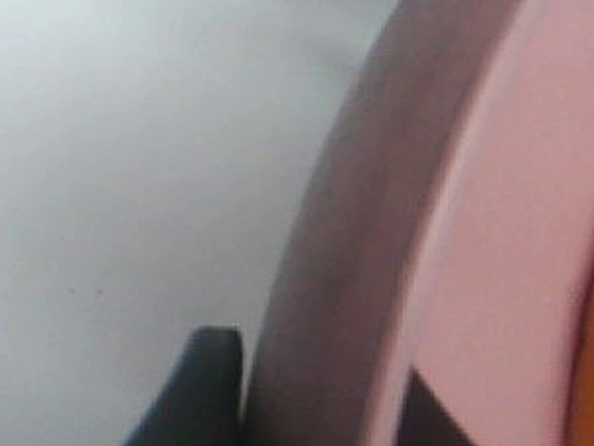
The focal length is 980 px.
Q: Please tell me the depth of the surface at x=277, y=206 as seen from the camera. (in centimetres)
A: 28.9
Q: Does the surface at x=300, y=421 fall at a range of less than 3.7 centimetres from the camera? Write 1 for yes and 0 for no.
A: 0
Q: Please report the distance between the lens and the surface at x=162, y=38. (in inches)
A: 10.0
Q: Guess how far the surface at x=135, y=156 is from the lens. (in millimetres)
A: 255
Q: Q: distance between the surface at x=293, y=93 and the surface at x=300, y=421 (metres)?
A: 0.206
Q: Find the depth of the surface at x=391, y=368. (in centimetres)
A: 8.1
